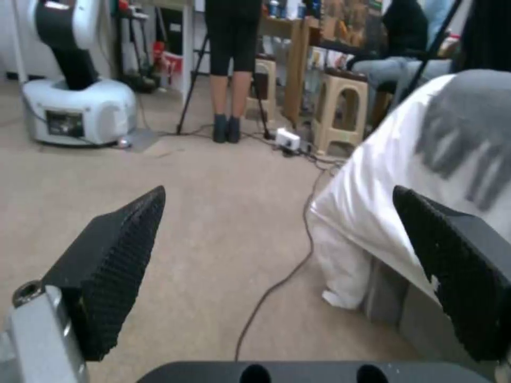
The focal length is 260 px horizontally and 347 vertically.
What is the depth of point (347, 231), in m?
0.69
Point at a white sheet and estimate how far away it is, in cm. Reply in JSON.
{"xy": [354, 219], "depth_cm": 66.0}
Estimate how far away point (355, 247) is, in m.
0.71
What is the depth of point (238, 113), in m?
1.74
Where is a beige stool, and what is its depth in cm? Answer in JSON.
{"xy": [327, 131], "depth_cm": 180.9}
